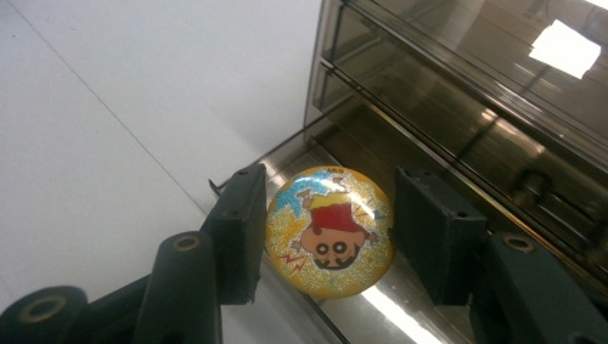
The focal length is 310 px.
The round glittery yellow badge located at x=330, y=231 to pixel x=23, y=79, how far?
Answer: About 26.1 centimeters, straight-line.
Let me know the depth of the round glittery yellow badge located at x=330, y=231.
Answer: 8.3 centimeters or so.
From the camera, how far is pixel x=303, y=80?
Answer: 24.5 centimeters from the camera.
